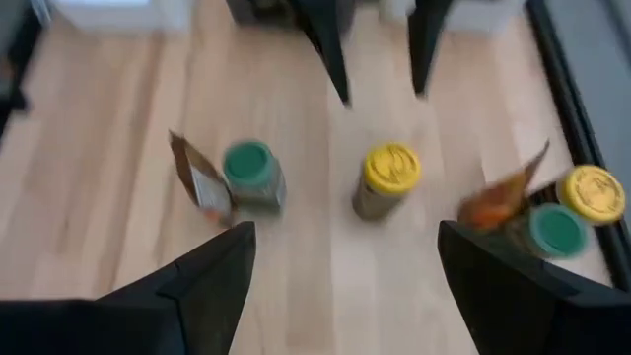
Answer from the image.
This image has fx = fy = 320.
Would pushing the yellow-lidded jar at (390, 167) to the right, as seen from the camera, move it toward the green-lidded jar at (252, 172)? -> no
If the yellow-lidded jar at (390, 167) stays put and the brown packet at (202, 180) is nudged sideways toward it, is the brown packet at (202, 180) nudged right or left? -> right
